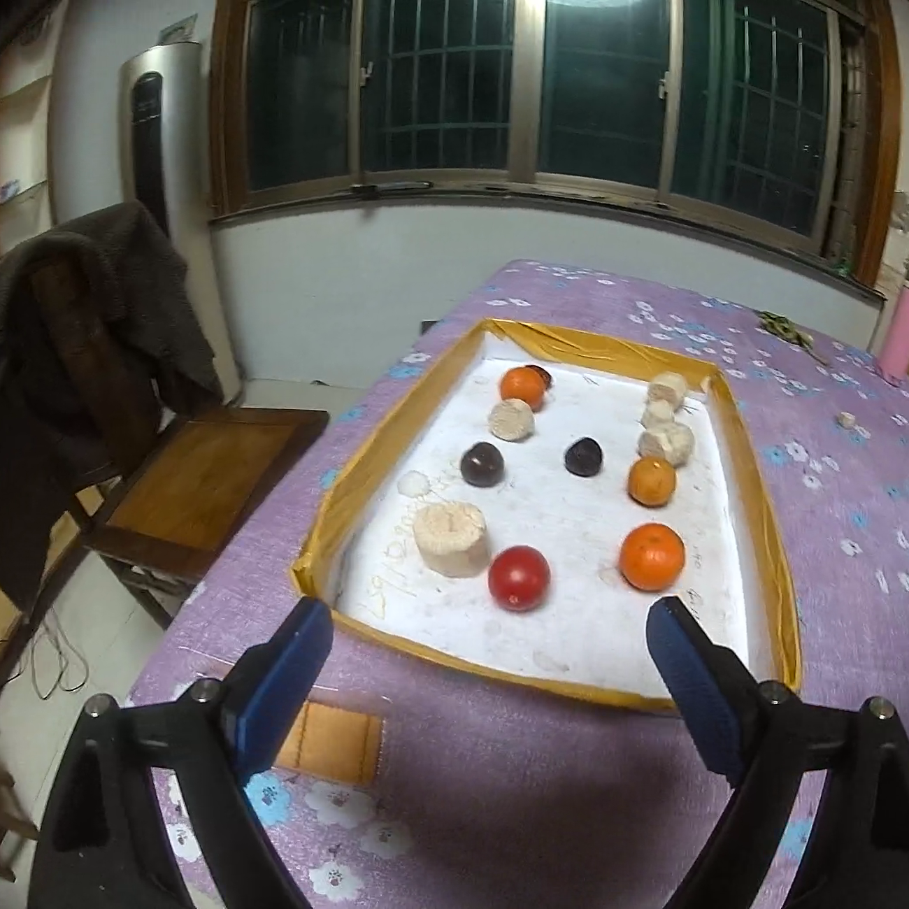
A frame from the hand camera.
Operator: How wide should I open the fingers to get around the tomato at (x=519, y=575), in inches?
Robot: 1.1 in
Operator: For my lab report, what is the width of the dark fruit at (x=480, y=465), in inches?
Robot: 1.0 in
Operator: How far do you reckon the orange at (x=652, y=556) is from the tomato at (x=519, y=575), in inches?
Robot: 2.6 in
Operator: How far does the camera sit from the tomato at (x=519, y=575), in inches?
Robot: 7.3 in
